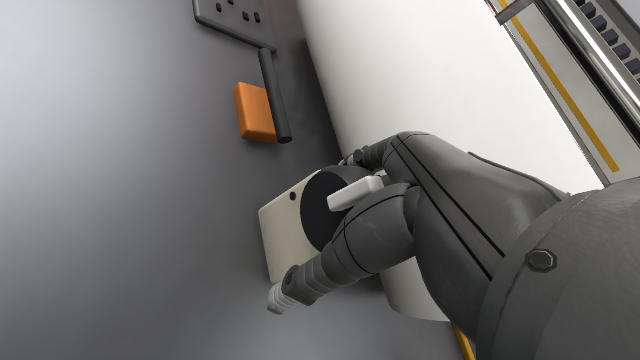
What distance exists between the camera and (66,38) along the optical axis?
20.3 centimetres

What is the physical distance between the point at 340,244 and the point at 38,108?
9.66 inches

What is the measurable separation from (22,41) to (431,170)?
0.307 meters

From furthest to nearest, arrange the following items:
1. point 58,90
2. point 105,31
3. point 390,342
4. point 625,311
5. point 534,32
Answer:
point 534,32
point 390,342
point 105,31
point 58,90
point 625,311

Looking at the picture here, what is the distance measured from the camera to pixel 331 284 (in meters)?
0.097

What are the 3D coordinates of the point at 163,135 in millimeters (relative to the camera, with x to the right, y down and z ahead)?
(-148, -42, 223)

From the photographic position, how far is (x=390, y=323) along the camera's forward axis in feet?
1.025

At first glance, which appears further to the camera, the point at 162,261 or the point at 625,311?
the point at 162,261

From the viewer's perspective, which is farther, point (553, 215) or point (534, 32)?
point (534, 32)

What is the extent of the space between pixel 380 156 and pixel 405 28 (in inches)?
7.48

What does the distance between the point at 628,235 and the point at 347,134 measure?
0.271 m

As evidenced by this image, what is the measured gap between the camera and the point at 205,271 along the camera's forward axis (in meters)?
0.201

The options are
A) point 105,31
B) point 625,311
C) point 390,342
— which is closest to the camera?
point 625,311

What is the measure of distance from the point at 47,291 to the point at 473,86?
0.347 meters

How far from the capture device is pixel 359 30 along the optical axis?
268 mm

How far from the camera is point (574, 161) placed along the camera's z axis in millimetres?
195

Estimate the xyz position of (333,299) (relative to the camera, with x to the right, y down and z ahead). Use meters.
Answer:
(0.016, 0.138, 0.271)

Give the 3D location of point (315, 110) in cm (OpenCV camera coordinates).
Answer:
(-0.7, -11.6, 39.2)

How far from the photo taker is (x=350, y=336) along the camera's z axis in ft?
0.873

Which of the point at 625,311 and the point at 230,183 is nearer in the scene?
the point at 625,311

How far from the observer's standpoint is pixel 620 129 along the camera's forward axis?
1.318 metres

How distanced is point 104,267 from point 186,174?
9.1 centimetres

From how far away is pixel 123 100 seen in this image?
0.213 m
